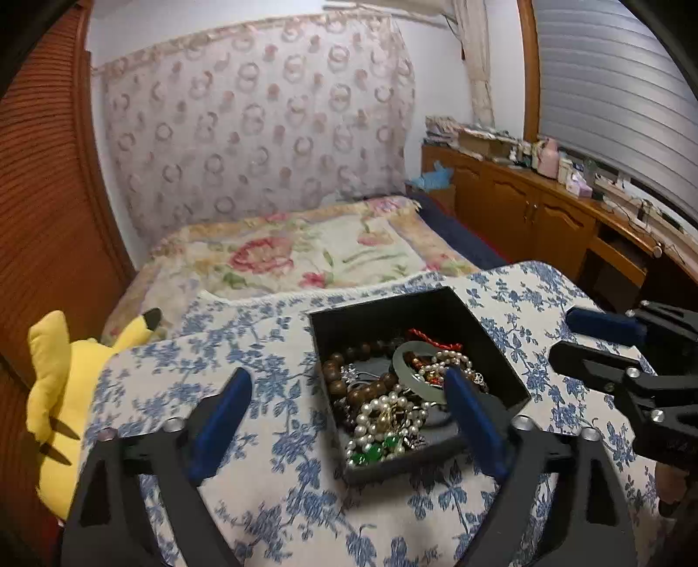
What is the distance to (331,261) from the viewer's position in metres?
0.927

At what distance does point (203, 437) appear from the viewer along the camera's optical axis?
6.3cm

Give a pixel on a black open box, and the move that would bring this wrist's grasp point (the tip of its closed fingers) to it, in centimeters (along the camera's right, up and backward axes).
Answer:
(379,307), offset (2.6, 2.6, -9.3)

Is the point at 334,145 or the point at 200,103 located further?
the point at 334,145

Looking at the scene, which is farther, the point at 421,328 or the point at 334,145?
the point at 334,145

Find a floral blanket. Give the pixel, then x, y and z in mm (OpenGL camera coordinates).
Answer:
(283, 257), at (-238, 146, -957)

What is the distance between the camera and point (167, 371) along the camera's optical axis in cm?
23.1

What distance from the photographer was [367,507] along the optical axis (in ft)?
0.463

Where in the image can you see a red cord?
(445, 346)

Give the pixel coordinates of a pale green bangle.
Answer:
(410,377)

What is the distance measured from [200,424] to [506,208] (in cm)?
167.7

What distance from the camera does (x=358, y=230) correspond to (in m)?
1.102

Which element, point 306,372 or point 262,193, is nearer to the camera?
point 306,372

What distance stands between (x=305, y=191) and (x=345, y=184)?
1.036ft

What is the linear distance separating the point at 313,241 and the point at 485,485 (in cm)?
100.3

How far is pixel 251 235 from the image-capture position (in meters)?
1.119

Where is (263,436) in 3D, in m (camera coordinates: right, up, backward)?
(-0.068, -0.111, -0.185)

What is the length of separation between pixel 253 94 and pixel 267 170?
0.584 metres

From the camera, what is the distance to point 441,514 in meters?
0.131

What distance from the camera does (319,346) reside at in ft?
0.737

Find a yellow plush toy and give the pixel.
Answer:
(66, 384)

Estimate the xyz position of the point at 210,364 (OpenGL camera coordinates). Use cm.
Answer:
(-14.0, -6.9, -24.1)

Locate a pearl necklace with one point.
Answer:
[378, 412]
